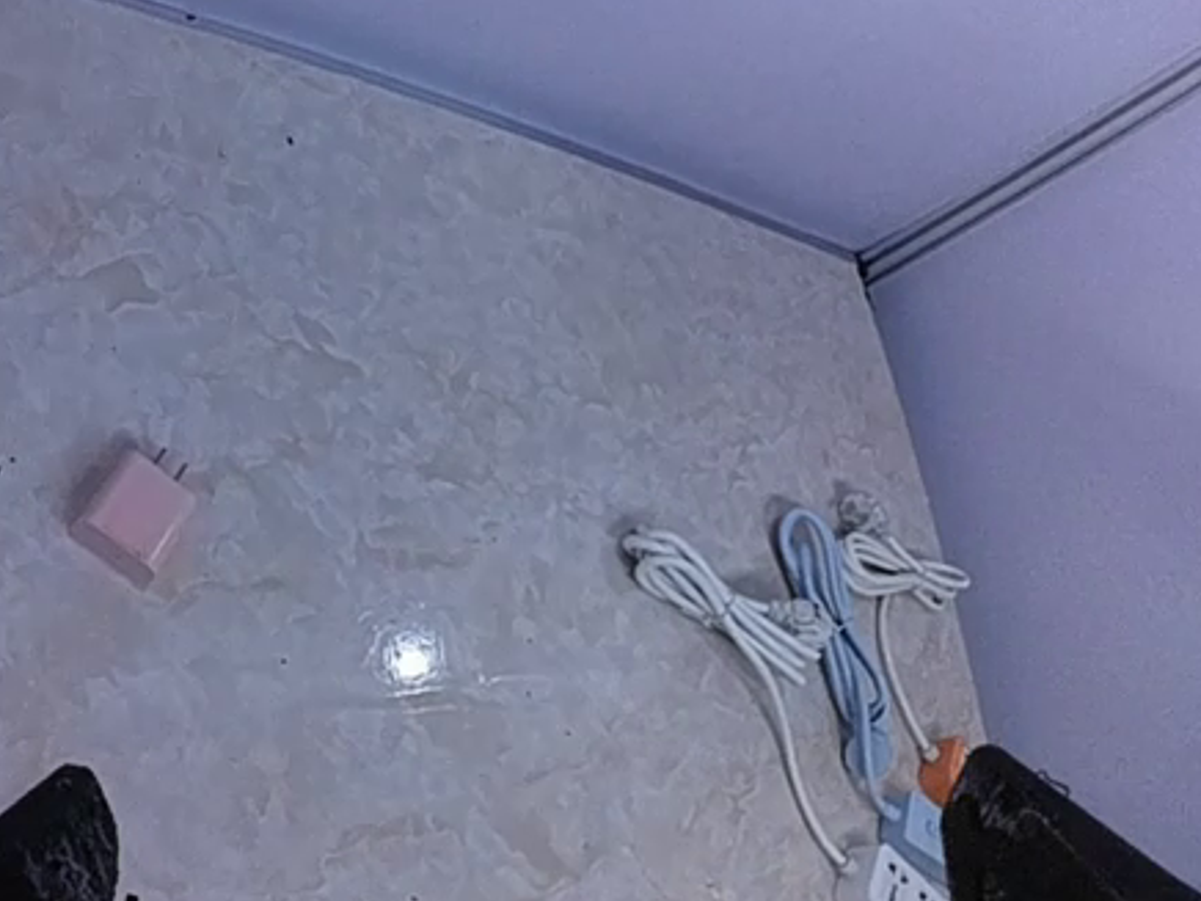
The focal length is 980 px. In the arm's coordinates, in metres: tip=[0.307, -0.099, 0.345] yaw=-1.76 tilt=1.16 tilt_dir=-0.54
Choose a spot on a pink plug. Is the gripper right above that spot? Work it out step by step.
Pink plug: pixel (130, 524)
Spot straight below the gripper: (3, 840)
Gap right in the picture ≈ 0.030 m
Gap up in the picture ≈ 0.141 m
Picture right, in the arm's axes = (cos(yaw), sin(yaw)) = (cos(-1.76), sin(-1.76)) = (-0.188, -0.982)
Picture up, in the arm's axes = (-sin(yaw), cos(yaw)) = (0.982, -0.188)
Move = gap right × picture right + gap up × picture up = 0.030 × (-0.188, -0.982) + 0.141 × (0.982, -0.188) = (0.133, -0.056) m
Goal = tip + move = (0.307, -0.099) + (0.133, -0.056) = (0.440, -0.155) m
Length of the move = √(0.133² + (-0.056)²) = 0.144 m
Lined up (within 0.02 m)? 0.144 ≥ 0.02, so no
